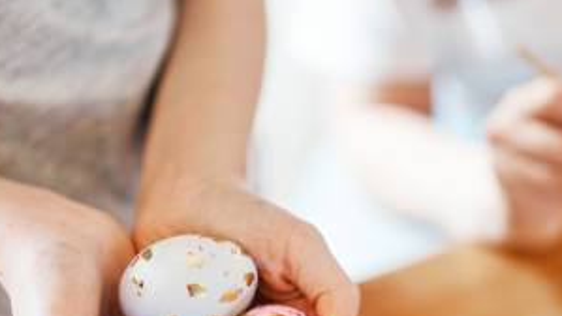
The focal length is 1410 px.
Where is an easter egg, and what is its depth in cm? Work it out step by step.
Position in the image: (187, 286)
Edges: (119, 301), (256, 271)
Apparent size = sqrt((256 - 119)**2 + (301 - 271)**2) = 140 px
Actual size ~ 5.7 cm
Depth = focal length * actual size / apparent size = 1410 * 5.7 / 140 = 57.4 cm
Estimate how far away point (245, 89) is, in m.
0.658
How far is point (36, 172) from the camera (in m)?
0.668
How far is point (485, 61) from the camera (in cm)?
93.2
